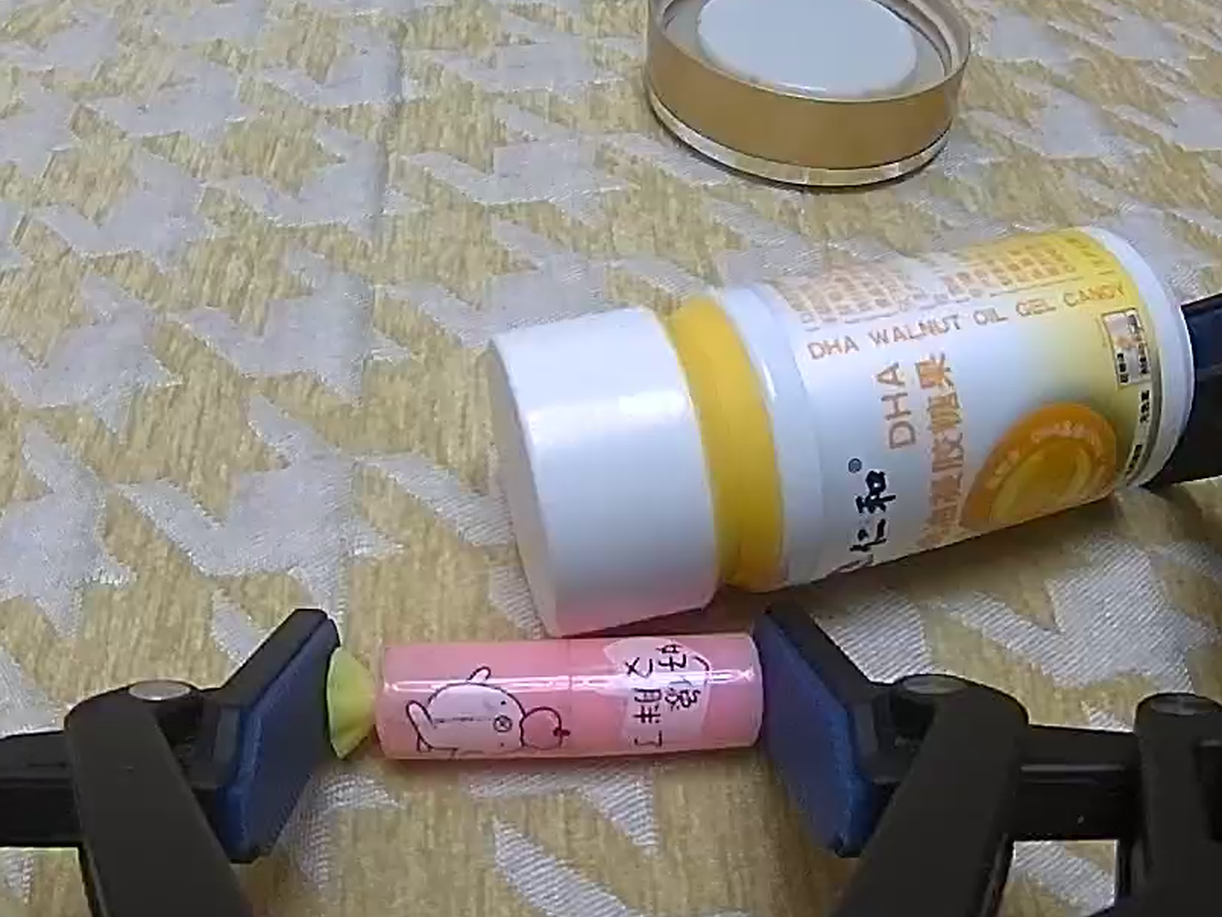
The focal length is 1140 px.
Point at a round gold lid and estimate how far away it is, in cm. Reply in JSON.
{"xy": [796, 61], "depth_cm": 24.5}
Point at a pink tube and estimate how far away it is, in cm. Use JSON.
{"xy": [670, 691], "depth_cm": 14.6}
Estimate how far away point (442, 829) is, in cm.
14.9
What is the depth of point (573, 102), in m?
0.268
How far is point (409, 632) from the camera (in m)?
0.171
